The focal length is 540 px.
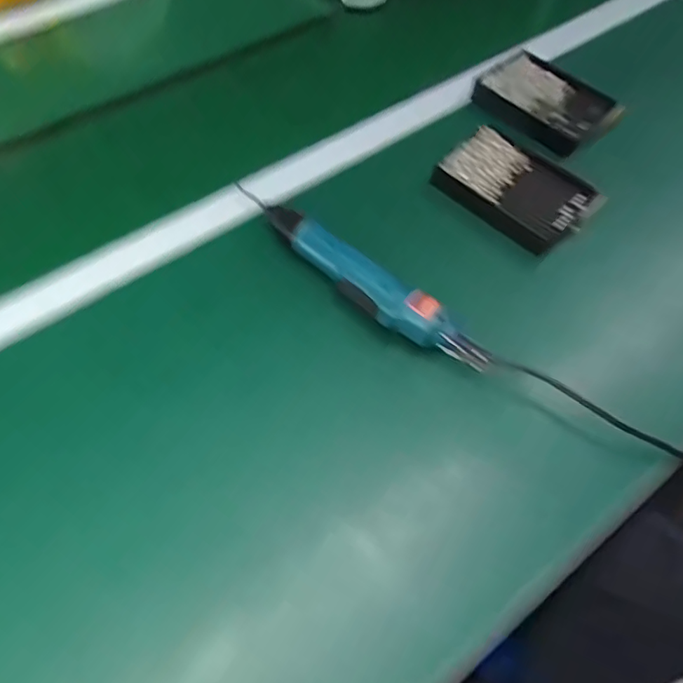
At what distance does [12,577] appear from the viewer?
0.48 meters

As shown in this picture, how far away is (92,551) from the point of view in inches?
20.03

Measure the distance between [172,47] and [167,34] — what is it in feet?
0.08

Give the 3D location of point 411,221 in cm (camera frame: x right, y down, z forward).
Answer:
(7.7, -13.4, 59.8)

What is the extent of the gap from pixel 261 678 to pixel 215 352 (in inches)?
12.03

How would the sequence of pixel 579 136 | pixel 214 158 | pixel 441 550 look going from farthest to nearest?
pixel 214 158 > pixel 579 136 > pixel 441 550

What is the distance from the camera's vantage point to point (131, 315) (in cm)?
50.7

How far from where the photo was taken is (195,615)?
1.677ft

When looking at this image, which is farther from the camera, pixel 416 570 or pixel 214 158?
pixel 214 158

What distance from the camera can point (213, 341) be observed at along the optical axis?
505mm

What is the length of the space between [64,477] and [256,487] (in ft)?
0.60

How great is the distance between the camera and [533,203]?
0.50 m

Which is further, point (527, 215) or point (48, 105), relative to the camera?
point (48, 105)

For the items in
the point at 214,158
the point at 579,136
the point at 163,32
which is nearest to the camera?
the point at 579,136

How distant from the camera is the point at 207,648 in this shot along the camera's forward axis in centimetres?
50.5

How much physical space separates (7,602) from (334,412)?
332 mm

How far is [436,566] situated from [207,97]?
3.251 feet

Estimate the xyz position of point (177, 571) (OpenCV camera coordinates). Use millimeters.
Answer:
(-158, 221, 518)

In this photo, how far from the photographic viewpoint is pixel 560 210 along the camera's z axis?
1.656 ft

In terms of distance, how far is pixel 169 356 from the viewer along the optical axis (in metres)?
0.52

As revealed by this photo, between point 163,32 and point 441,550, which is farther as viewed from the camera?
point 163,32

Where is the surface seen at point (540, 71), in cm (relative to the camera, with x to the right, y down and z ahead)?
(21.8, -29.7, 59.1)

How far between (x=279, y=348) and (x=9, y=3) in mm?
693
